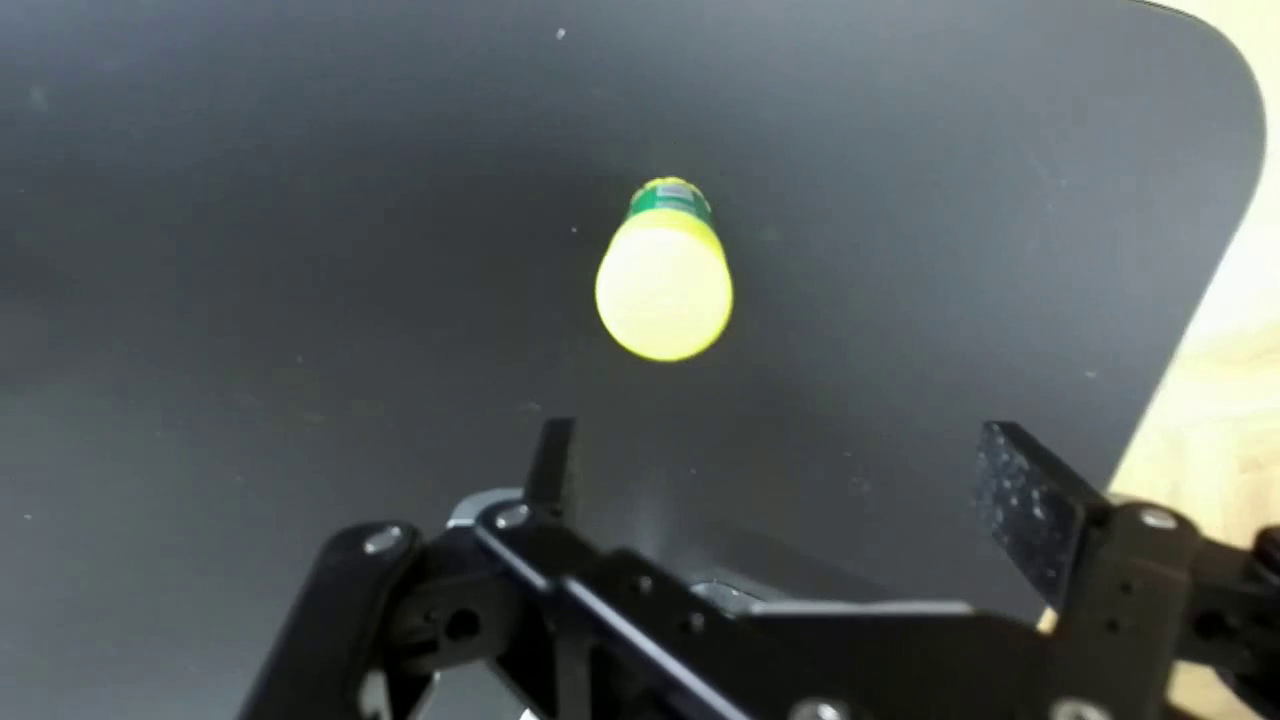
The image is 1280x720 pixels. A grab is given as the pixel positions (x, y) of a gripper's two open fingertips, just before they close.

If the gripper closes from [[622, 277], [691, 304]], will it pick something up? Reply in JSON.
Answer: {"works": false, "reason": "too_narrow"}

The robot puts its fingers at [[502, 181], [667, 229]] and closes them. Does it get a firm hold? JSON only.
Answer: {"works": false, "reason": "finger_hits_object"}

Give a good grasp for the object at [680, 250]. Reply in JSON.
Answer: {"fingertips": [[568, 263], [763, 271]]}

